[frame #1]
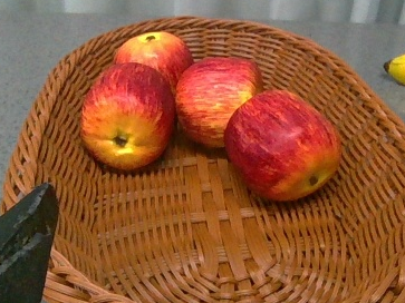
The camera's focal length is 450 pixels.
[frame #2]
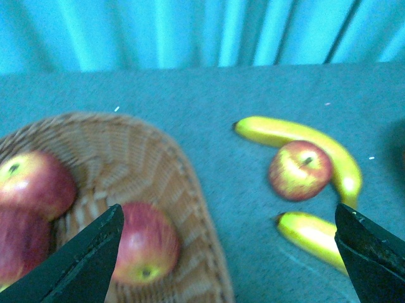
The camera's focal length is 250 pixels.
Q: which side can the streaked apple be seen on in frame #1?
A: Right.
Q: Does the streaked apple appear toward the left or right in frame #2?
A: Right.
